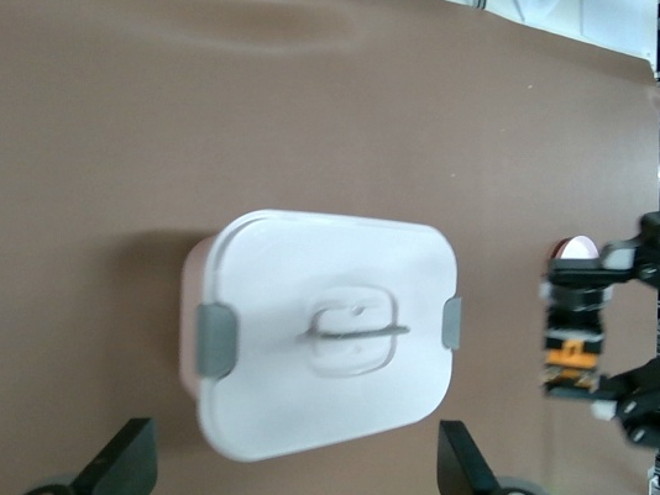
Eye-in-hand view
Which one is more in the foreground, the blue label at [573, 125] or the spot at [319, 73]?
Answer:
I can't spot any blue label.
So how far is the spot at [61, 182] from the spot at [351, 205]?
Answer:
0.370 m
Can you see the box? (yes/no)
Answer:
yes
